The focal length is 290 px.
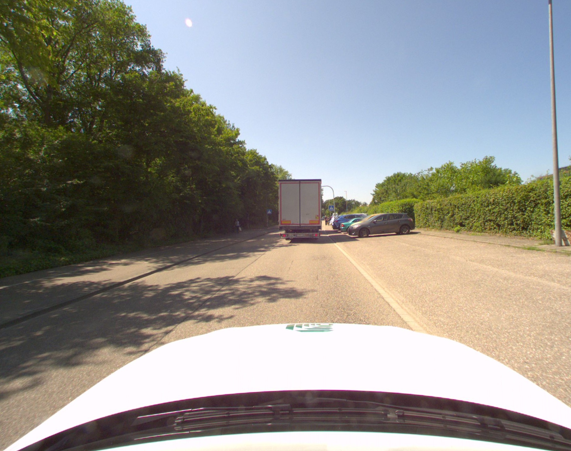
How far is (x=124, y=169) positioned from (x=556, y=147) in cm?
1790

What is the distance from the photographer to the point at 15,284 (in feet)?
27.8

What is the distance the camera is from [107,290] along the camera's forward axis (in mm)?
7842

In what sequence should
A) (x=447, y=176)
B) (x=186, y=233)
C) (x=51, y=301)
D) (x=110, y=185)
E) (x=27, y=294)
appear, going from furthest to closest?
(x=186, y=233) > (x=447, y=176) > (x=110, y=185) > (x=27, y=294) > (x=51, y=301)

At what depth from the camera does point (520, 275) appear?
595 cm

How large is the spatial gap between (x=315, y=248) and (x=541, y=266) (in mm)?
9154

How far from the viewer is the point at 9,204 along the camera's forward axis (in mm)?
11102

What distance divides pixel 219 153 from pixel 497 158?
1733 cm

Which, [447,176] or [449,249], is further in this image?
[447,176]

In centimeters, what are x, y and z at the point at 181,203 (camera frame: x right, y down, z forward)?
(-837, -185, 2456)

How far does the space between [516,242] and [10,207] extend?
18810 mm

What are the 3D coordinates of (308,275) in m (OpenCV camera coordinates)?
(0.65, 1.30, 7.78)

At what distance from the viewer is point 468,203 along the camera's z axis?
14.8m

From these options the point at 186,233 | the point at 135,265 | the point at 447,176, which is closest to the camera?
the point at 135,265

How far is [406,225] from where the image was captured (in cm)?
1855

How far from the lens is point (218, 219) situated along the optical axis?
3424 centimetres

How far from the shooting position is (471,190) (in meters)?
16.1

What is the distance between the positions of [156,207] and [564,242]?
721 inches

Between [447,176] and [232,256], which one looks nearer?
[232,256]

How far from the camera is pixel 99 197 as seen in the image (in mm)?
15528

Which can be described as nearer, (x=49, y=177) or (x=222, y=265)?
(x=222, y=265)

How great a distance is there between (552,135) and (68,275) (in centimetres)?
1571

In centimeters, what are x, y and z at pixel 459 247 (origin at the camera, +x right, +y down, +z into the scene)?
(686, 83, 1098)
